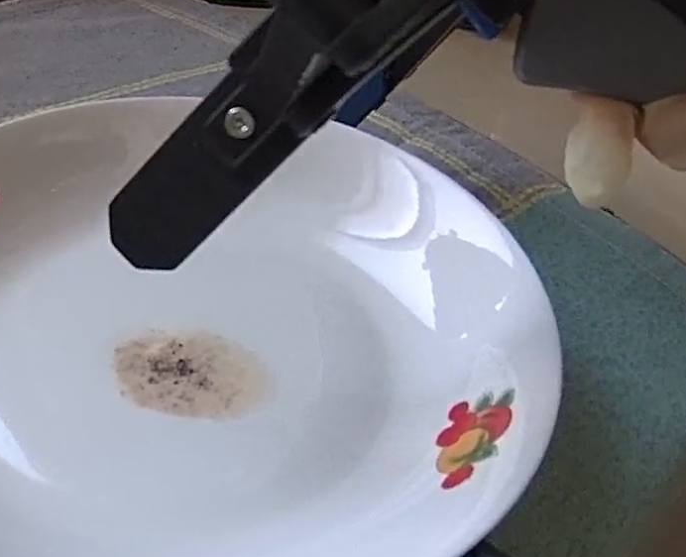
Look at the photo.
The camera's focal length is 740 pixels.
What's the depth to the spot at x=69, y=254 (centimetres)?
Around 20.8 centimetres.
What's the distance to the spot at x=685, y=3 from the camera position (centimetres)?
Depth: 15.3 centimetres.
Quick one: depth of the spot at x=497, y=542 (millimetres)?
It's roughly 161 millimetres from the lens.
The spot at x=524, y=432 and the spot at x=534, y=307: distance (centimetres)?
roughly 4.0 centimetres
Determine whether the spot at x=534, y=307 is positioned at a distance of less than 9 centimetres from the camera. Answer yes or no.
No
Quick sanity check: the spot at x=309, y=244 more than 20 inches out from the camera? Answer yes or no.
No
